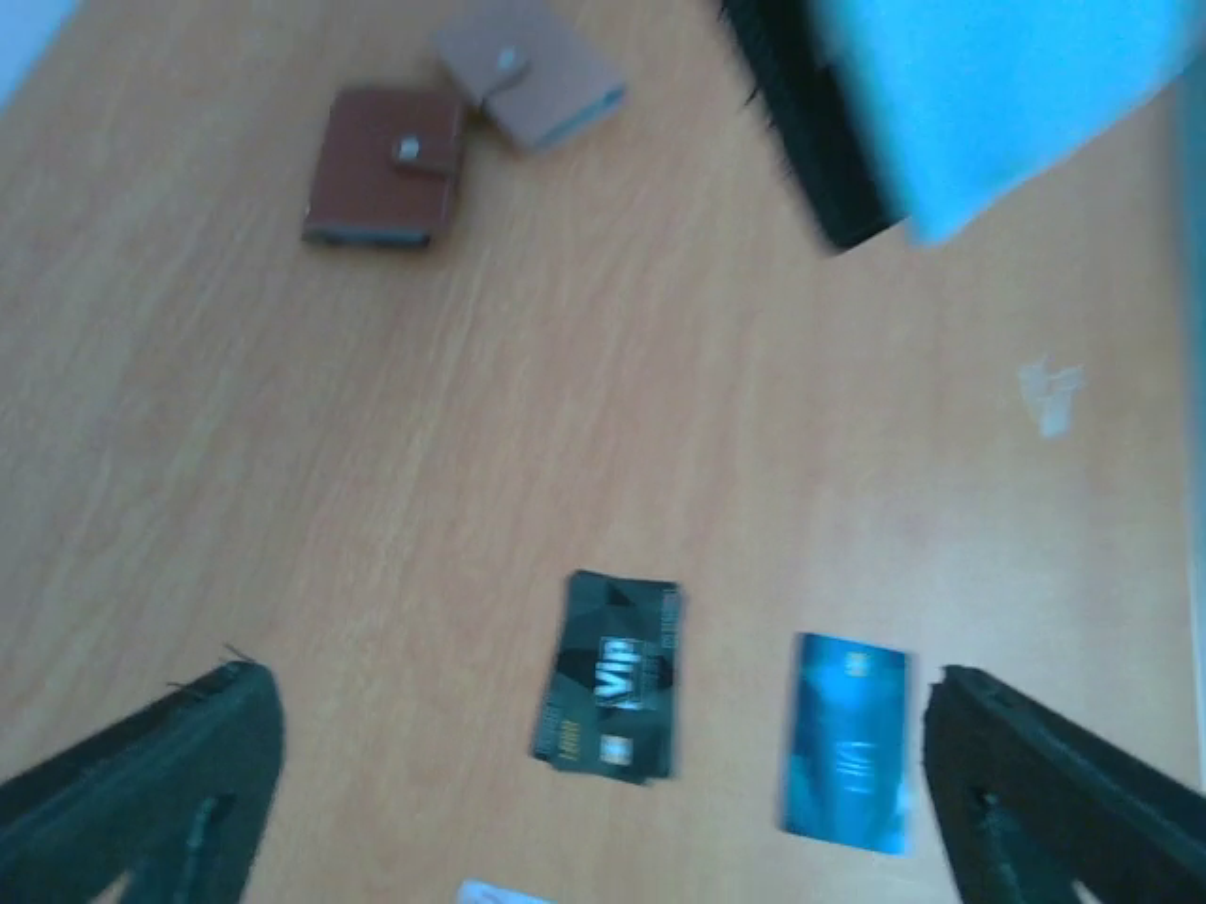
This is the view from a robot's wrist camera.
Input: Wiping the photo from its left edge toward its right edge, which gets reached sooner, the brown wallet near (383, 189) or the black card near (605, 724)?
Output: The brown wallet.
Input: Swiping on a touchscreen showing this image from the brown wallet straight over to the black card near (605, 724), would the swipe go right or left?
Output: Right.
